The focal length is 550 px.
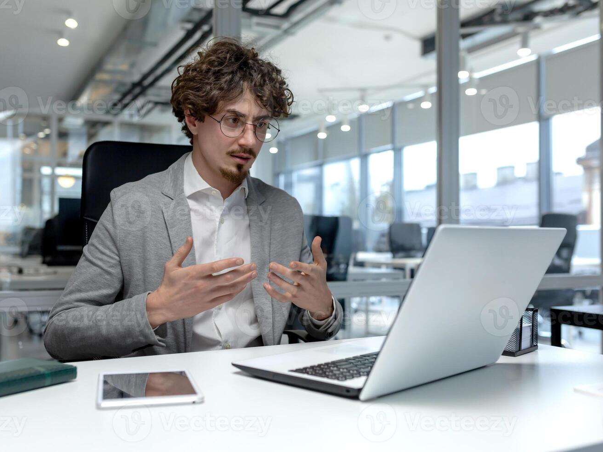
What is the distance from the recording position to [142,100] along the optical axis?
2.46 m

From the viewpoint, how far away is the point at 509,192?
10.7ft

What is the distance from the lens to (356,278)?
2.81 m

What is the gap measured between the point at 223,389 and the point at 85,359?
636 millimetres

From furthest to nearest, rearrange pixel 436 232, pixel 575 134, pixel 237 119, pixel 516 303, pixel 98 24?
pixel 575 134, pixel 98 24, pixel 237 119, pixel 516 303, pixel 436 232

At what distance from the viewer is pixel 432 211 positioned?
3.01m

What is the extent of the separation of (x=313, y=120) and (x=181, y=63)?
0.72 meters

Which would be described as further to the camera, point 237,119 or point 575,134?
point 575,134

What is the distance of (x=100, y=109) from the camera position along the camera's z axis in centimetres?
237

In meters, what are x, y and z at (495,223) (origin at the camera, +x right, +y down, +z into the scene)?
(1.11, -0.01, 3.19)

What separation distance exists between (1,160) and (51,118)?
0.26 meters

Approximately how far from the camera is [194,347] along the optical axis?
1.43 meters

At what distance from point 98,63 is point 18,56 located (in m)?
0.31

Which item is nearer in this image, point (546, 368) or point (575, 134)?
point (546, 368)

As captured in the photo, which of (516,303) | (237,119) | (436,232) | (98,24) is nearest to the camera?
(436,232)

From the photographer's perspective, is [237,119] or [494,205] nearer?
[237,119]

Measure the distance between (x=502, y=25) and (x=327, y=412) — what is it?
3.08 metres

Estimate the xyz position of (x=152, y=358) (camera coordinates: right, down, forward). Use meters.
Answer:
(-0.28, 0.25, 1.02)

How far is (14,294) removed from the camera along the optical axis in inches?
86.0

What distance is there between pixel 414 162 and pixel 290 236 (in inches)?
61.7

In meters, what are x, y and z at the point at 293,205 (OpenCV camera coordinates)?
(-0.03, -0.06, 1.70)

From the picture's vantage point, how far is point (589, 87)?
11.0 ft

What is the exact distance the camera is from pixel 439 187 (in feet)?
9.75
